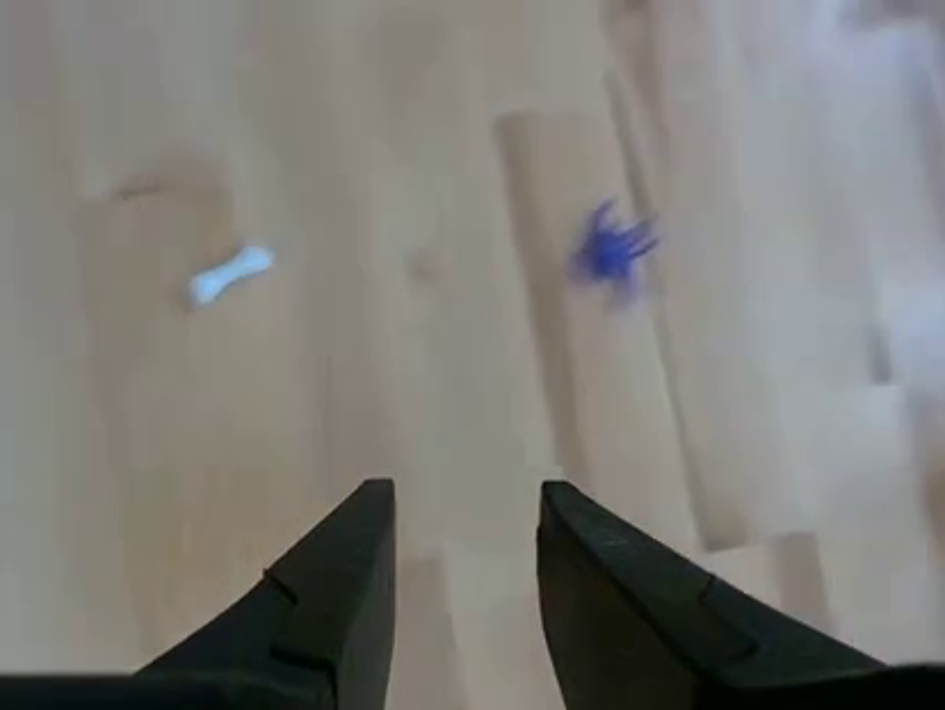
Report the horizontal and vertical correction that brings the gripper in line with the white bone at column 227, row 275. Report lengths in inches.

left: 2.6 inches and up: 0.5 inches

What is the depth value of the white bone at column 227, row 275? Report lengths in inches.

8.7 inches

